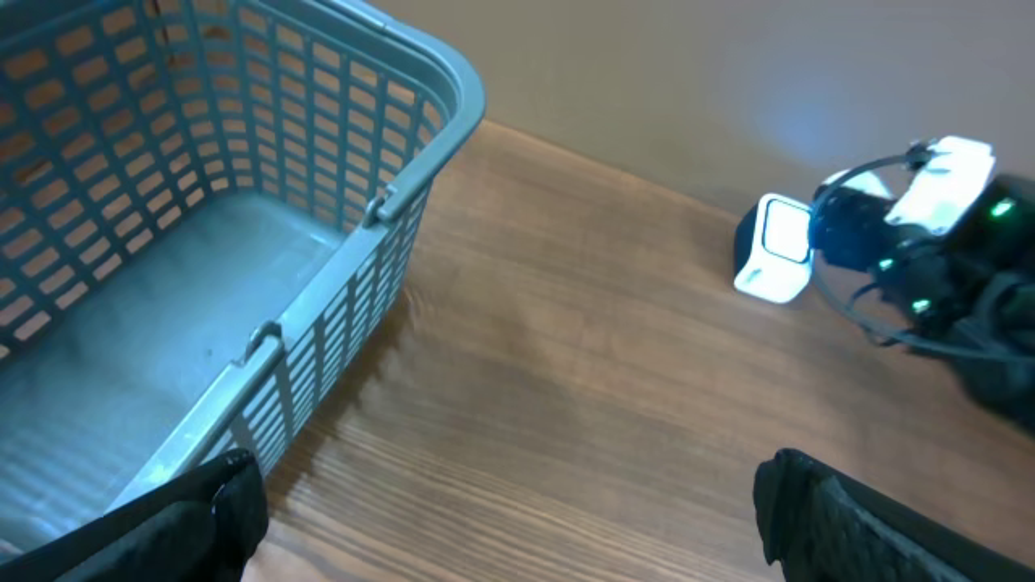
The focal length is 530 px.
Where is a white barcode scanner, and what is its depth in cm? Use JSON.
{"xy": [770, 241], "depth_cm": 69.6}
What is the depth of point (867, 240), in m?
0.47
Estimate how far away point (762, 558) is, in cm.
52.7
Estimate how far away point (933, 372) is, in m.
0.73
